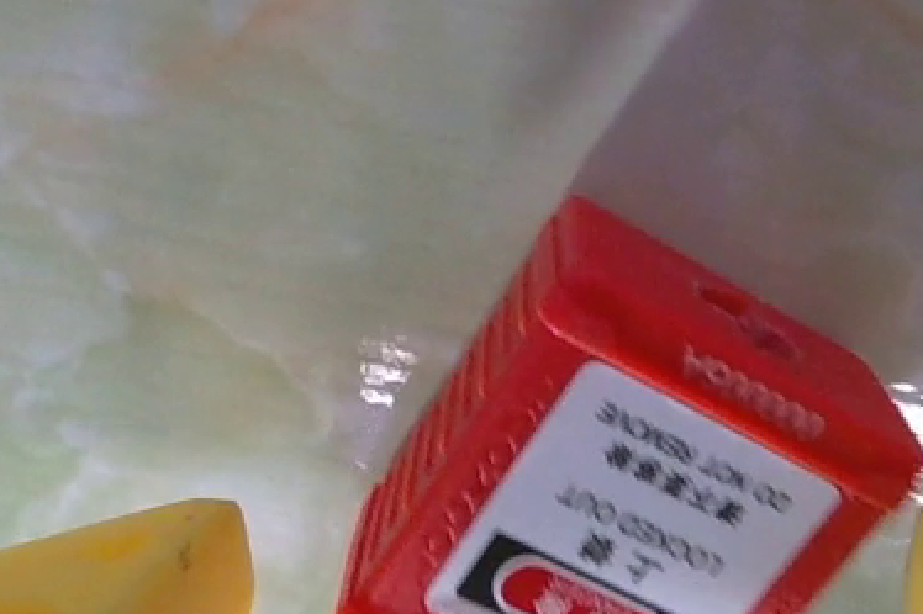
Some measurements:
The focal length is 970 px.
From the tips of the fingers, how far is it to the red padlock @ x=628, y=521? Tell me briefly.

Straight-line range from the fingertips to the red padlock @ x=628, y=521: 1.0 centimetres.

